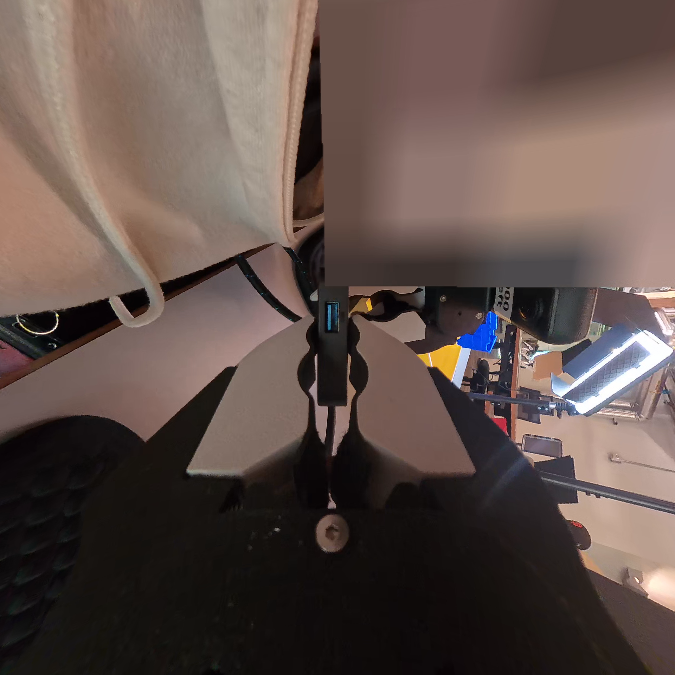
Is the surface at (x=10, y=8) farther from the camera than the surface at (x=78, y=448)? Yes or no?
No.
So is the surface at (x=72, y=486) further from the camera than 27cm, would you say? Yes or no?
No.
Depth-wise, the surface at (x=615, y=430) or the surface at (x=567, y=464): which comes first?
The surface at (x=567, y=464).
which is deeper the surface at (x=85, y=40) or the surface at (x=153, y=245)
The surface at (x=153, y=245).
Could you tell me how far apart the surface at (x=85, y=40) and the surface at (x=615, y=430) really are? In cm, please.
669.3cm.
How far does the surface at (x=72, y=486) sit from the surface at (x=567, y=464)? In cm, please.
225.4cm.
